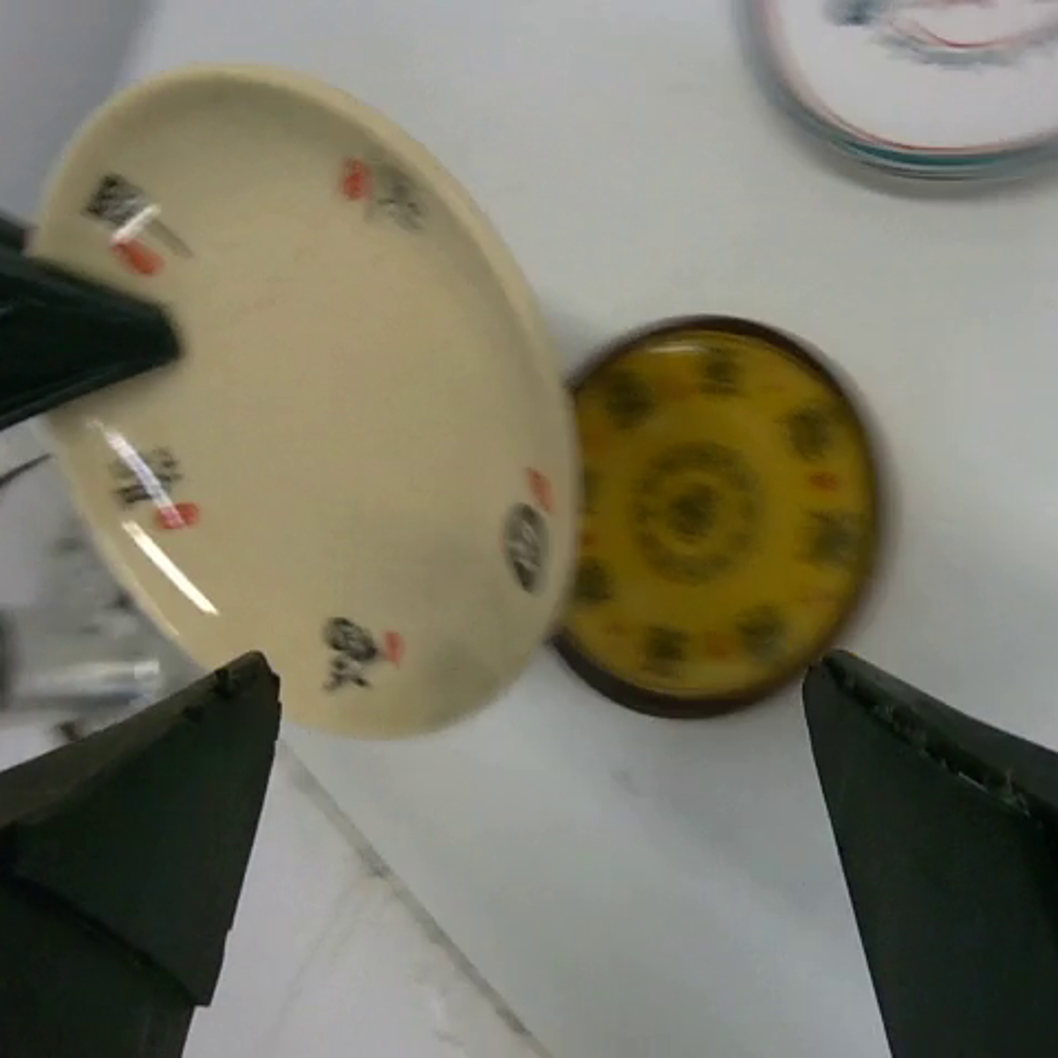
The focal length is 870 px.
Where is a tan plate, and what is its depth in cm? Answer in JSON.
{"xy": [331, 494], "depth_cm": 20.6}
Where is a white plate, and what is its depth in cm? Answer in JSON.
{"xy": [904, 76], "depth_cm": 28.2}
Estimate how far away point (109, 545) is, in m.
0.225
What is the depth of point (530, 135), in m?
0.386
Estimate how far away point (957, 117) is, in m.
0.271
